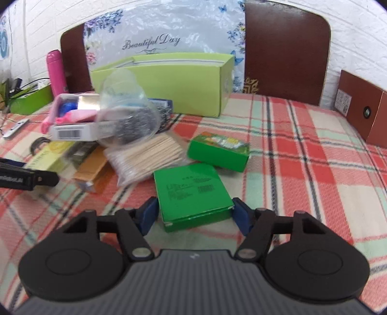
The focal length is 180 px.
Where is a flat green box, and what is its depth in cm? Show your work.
Position in the image: (192, 191)
Opposite edges: (158, 202), (225, 188)
Span in the image = sqrt((225 - 158)^2 + (202 - 188)^2) = 68 px
Real span ≈ 5.2 cm
Distance = focal length * real span / span in the image = 180 * 5.2 / 68 = 13.8 cm
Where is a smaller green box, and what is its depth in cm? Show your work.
Position in the image: (219, 151)
Opposite edges: (189, 143), (248, 157)
Span in the image = sqrt((248 - 189)^2 + (157 - 143)^2) = 61 px
Real span ≈ 5.9 cm
Distance = focal length * real span / span in the image = 180 * 5.9 / 61 = 17.4 cm
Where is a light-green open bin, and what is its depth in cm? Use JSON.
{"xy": [169, 89], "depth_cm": 27.5}
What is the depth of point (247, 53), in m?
0.349
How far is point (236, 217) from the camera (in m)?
0.121
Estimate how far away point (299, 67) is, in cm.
32.7
